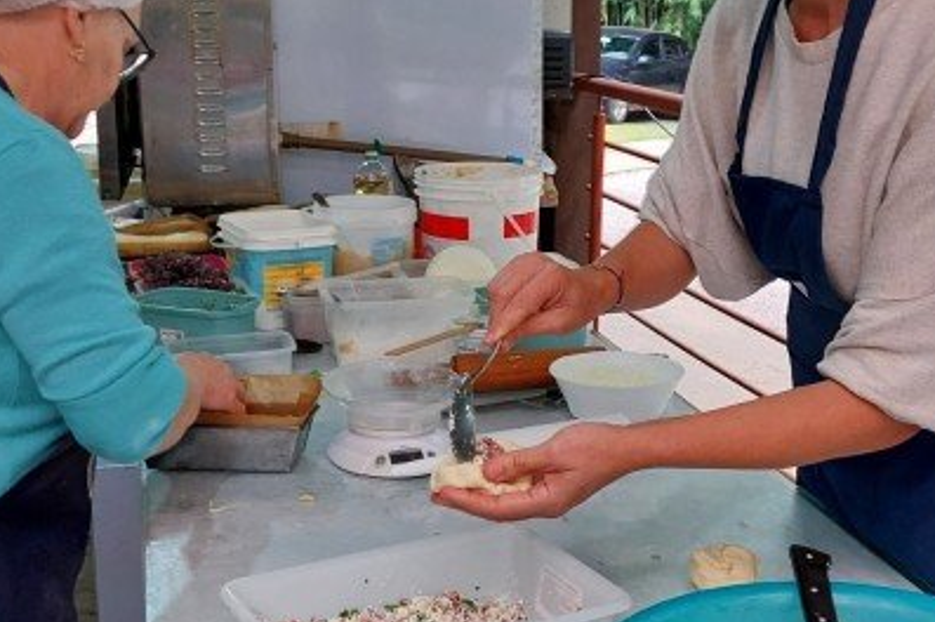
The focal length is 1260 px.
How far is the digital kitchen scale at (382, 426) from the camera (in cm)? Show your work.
Edge pixels: (325, 386), (454, 386)
Physical size ~ 22.1 cm
Size in pixels = 454 - 325 = 129 px
Depth = focal length * physical size / size in pixels = 1260 * 22.1 / 129 = 215.9 cm
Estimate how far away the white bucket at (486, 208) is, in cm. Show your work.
Edge pixels: (417, 212), (540, 212)
Physical size ~ 30.8 cm
Size in pixels = 540 - 417 = 123 px
Depth = focal length * physical size / size in pixels = 1260 * 30.8 / 123 = 315.5 cm
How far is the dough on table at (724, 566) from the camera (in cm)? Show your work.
Edge pixels: (688, 571), (759, 561)
Physical size ~ 9.6 cm
Size in pixels = sqrt((759 - 688)**2 + (571 - 561)**2) = 72 px
Depth = focal length * physical size / size in pixels = 1260 * 9.6 / 72 = 168.0 cm
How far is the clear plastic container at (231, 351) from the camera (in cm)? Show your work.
Edge pixels: (168, 346), (295, 343)
Physical size ~ 24.9 cm
Size in pixels = sqrt((295 - 168)**2 + (346 - 343)**2) = 127 px
Depth = focal length * physical size / size in pixels = 1260 * 24.9 / 127 = 247.0 cm
